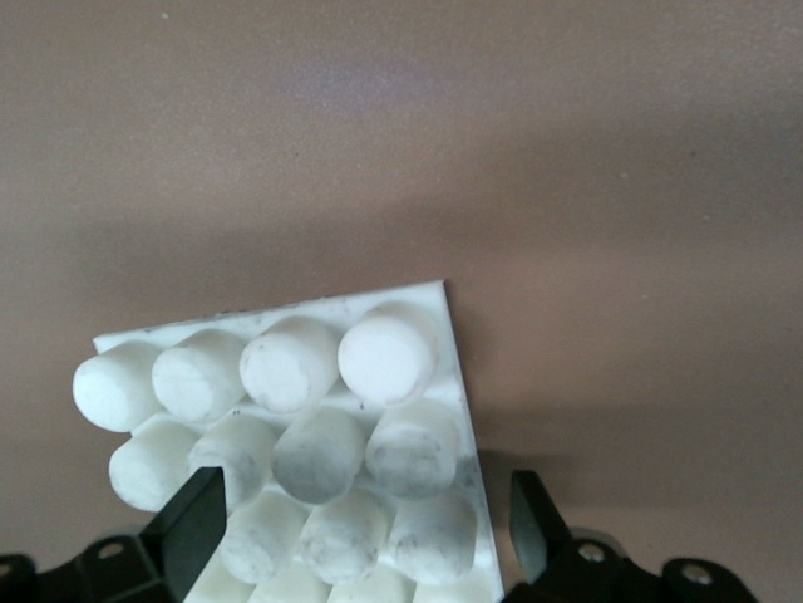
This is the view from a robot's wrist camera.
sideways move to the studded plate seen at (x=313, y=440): left 2cm
